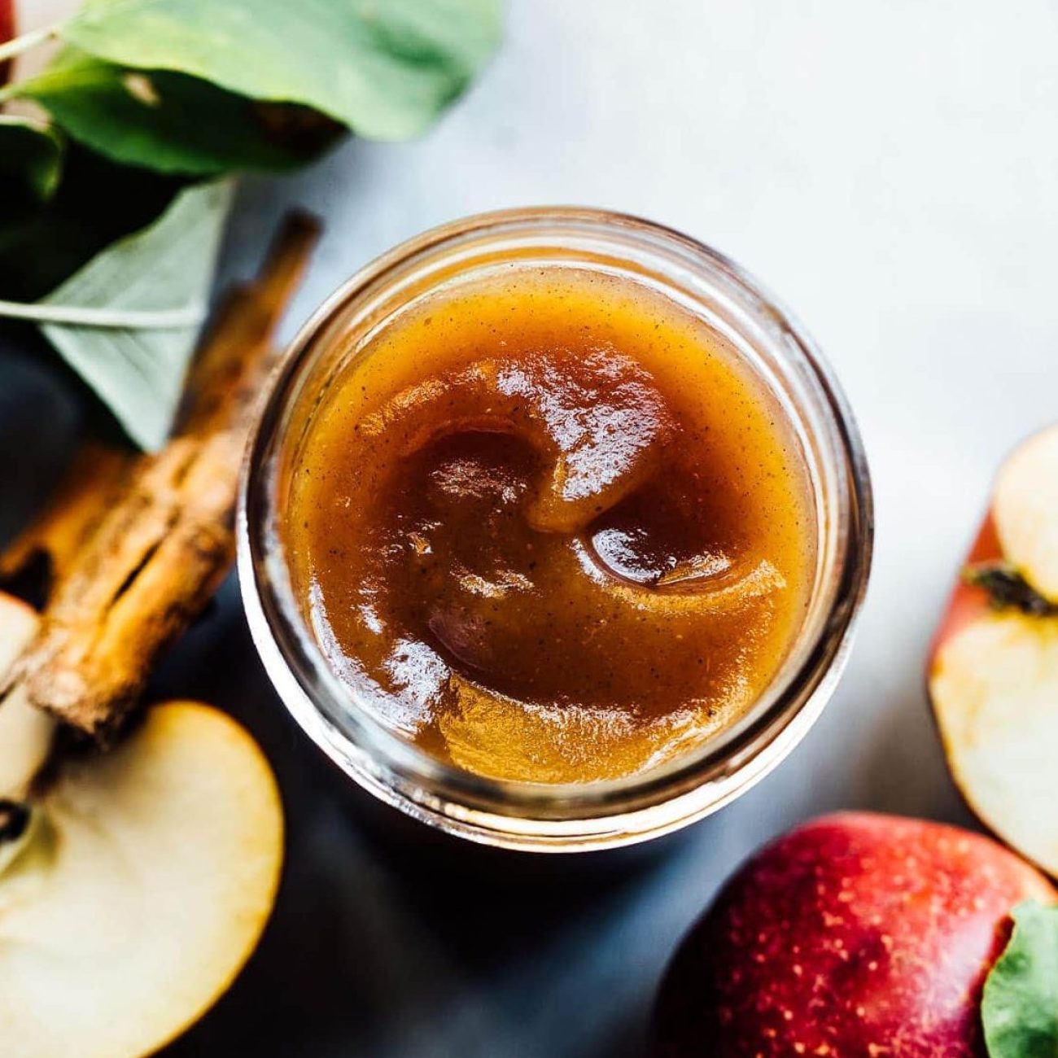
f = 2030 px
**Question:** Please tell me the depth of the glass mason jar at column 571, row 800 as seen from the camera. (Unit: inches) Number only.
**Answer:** 9.3

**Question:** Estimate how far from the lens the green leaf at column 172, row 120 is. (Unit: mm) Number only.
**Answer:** 304

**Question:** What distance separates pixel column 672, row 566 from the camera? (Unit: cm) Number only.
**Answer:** 25.0

